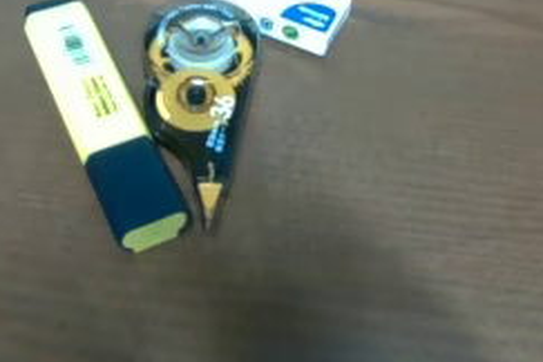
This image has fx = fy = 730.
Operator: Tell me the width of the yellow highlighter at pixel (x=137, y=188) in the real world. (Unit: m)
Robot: 0.024
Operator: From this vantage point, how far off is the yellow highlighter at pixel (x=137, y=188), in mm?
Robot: 237
